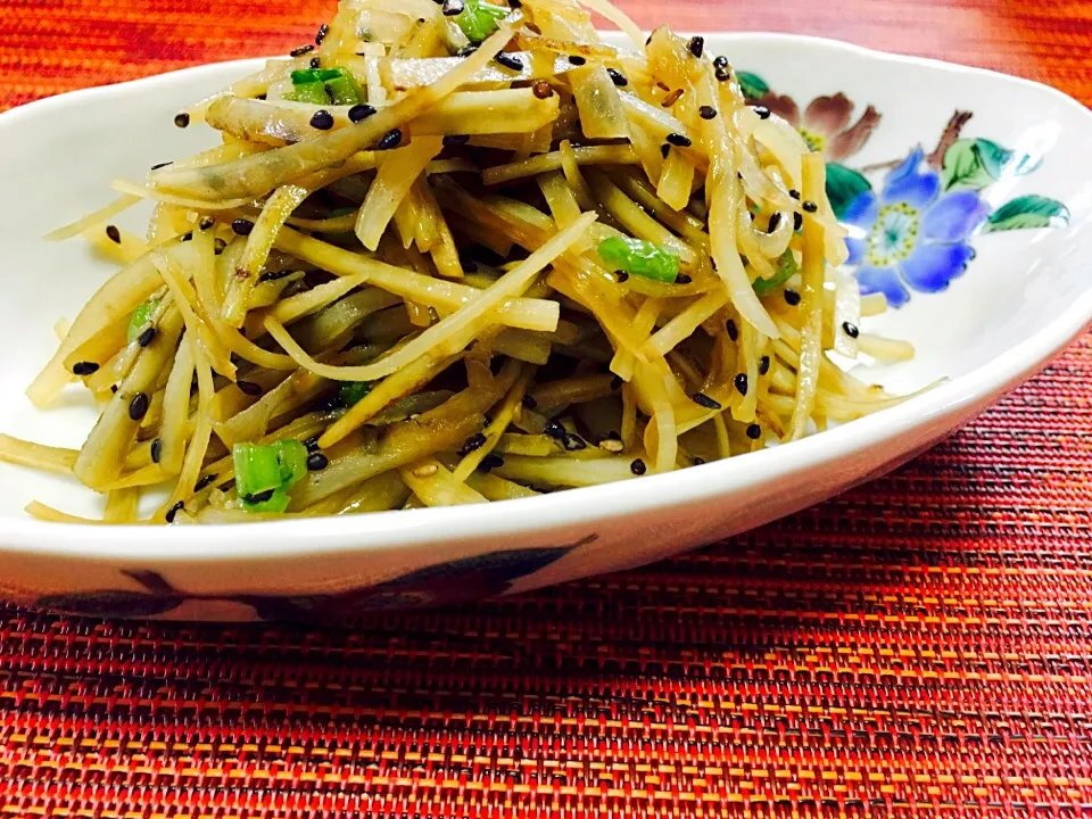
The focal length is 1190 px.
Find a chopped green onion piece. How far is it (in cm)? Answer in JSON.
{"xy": [640, 258], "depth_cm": 12.7}
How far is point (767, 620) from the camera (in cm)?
13.5
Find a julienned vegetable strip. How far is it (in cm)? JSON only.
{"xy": [811, 299], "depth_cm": 14.6}
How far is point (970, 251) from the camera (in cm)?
16.4
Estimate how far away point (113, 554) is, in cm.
10.7
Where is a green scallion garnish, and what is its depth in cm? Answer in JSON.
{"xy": [267, 473], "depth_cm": 12.4}
